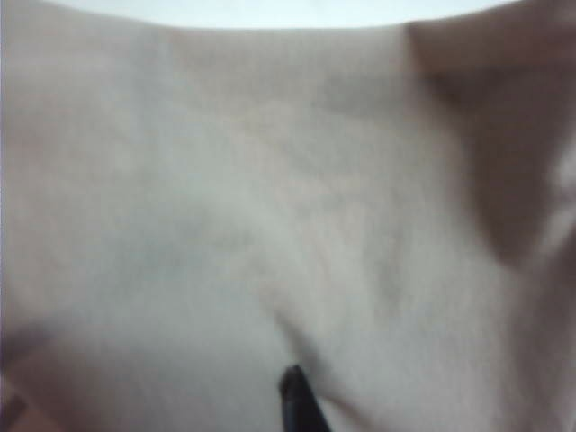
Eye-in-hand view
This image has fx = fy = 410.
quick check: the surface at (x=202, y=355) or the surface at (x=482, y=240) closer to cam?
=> the surface at (x=202, y=355)
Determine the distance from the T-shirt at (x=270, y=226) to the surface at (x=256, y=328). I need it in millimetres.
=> 27 millimeters
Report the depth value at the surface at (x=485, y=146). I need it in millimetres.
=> 131 millimeters
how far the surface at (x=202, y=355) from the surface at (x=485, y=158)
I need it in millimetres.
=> 103 millimeters
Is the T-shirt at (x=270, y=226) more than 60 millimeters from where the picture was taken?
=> yes
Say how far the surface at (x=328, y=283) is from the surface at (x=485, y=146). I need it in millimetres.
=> 69 millimeters
